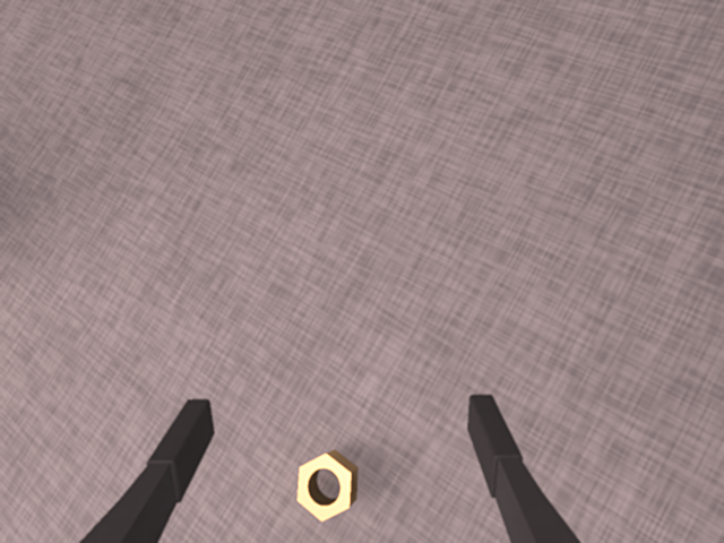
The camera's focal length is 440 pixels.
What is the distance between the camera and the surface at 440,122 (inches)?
around 9.7in
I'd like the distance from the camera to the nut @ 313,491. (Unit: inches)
around 8.5in
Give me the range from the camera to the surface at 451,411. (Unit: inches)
around 8.4in
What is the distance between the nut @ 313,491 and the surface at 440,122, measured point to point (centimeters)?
around 20.5cm
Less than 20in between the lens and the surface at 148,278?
yes
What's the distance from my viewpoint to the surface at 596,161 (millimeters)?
around 221mm
